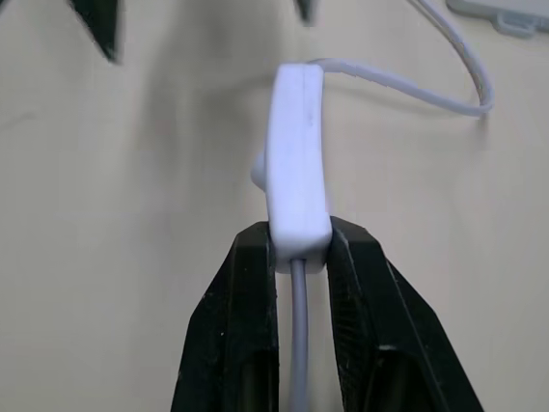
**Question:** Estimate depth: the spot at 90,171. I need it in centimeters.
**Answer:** The camera is 17.2 cm from the spot at 90,171.

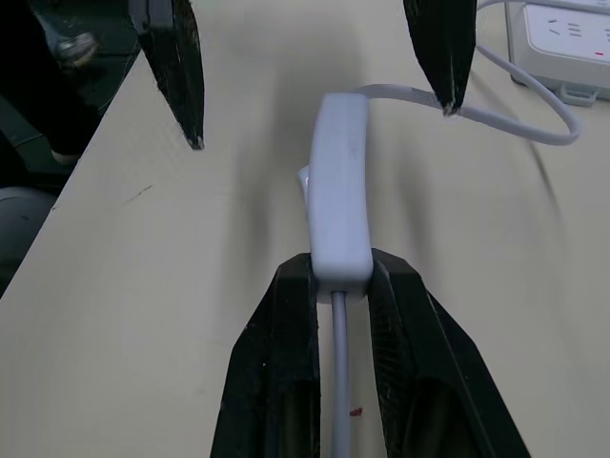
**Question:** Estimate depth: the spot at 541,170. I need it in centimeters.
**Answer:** The camera is 23.0 cm from the spot at 541,170.

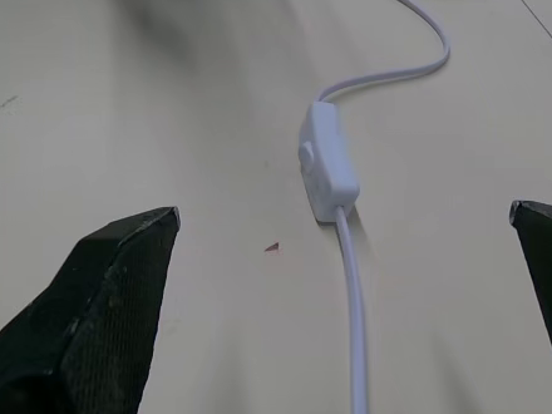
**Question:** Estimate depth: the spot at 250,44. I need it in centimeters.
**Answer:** The camera is 29.5 cm from the spot at 250,44.

